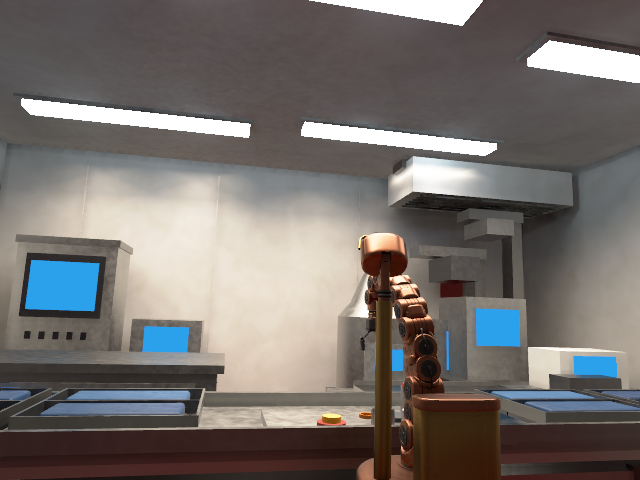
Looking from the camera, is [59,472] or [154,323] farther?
[154,323]

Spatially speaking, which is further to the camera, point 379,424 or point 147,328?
point 147,328

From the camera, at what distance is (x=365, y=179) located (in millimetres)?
6120

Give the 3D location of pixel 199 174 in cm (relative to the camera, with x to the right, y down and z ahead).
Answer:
(-148.7, -80.8, 569.2)

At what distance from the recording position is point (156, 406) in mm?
2025

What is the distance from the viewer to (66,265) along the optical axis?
4420mm

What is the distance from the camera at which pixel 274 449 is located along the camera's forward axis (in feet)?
5.812

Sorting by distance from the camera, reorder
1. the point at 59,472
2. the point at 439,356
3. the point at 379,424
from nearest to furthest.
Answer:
1. the point at 379,424
2. the point at 59,472
3. the point at 439,356

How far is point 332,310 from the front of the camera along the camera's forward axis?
5778mm

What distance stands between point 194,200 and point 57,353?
2.422 meters

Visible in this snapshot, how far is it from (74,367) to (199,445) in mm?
1892

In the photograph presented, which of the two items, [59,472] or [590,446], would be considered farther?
[590,446]

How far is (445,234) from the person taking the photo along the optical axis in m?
6.236

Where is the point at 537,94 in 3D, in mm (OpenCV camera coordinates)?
(1753, -1173, 3717)

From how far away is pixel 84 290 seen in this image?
14.502 feet

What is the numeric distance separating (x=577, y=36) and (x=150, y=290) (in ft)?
15.611

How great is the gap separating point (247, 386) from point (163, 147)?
294.3 cm

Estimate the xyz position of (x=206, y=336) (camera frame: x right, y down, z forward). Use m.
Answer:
(-1.337, 1.137, 5.434)

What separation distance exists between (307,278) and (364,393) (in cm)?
296.2

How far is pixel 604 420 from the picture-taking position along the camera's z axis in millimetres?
2249

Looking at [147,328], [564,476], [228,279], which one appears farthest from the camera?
[228,279]

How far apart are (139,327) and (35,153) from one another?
2470 millimetres

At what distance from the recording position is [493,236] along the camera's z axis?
5229mm
